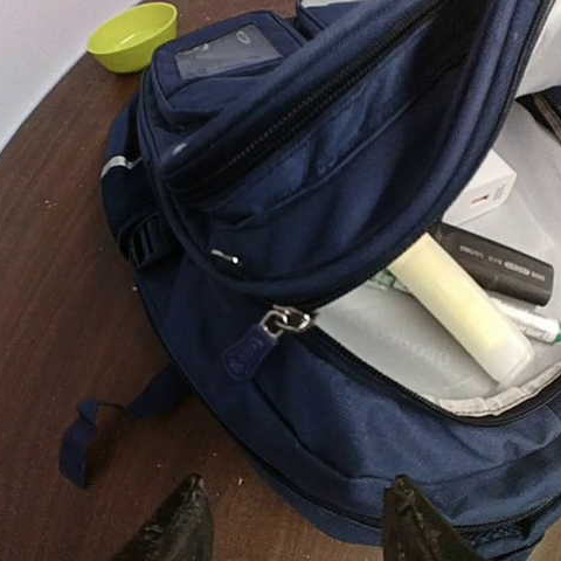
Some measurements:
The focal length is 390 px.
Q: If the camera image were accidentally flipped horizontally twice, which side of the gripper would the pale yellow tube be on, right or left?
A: Right
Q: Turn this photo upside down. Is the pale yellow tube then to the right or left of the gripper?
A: Left
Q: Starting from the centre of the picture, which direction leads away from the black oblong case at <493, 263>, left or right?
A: Left
